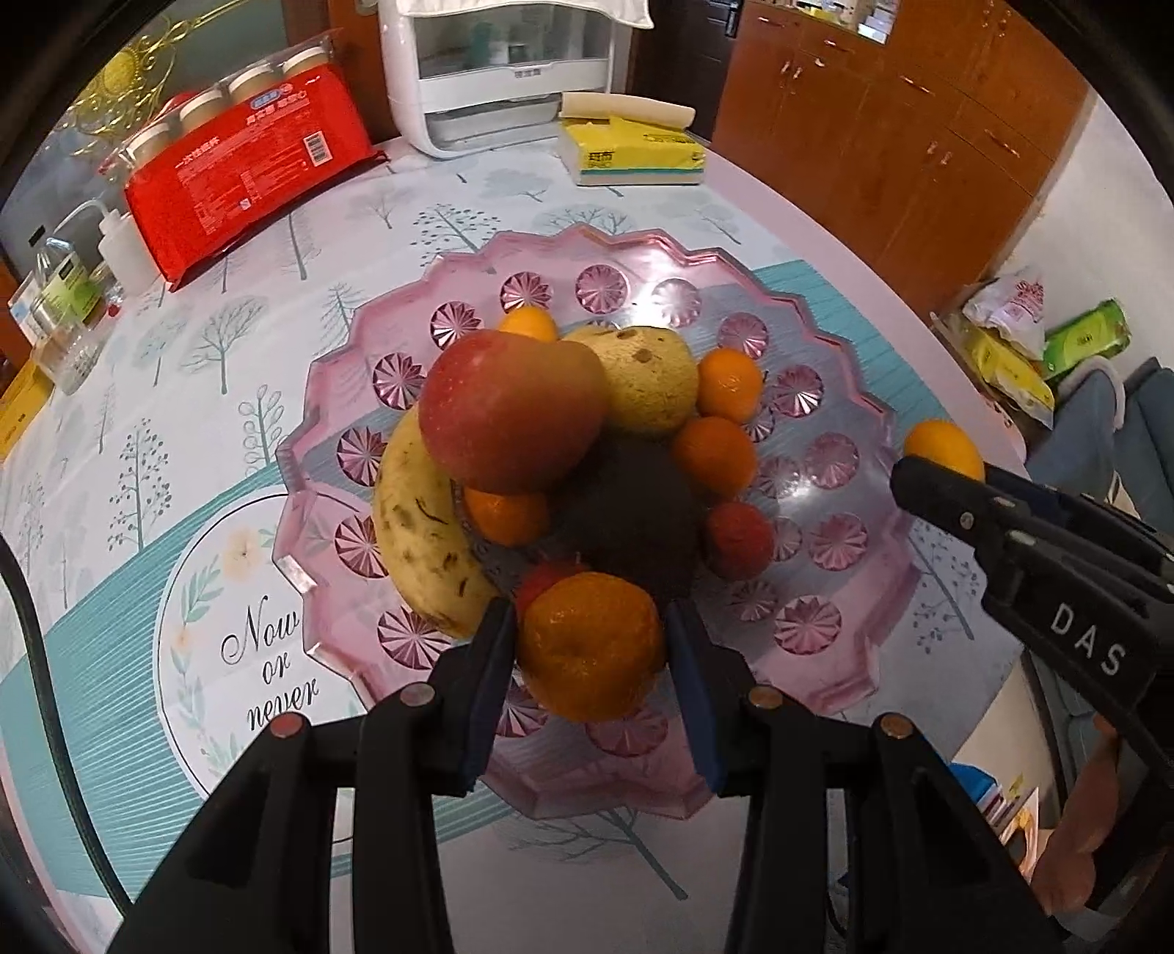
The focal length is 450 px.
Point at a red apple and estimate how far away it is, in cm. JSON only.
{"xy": [514, 412], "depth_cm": 13.9}
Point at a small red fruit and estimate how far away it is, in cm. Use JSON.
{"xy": [738, 540], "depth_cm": 17.7}
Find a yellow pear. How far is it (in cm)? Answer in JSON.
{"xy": [646, 382], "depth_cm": 17.7}
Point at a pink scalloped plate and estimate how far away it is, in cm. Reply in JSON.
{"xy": [844, 412], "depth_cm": 19.6}
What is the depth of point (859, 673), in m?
0.130
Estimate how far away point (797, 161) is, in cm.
132.7
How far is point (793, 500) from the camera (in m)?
0.205
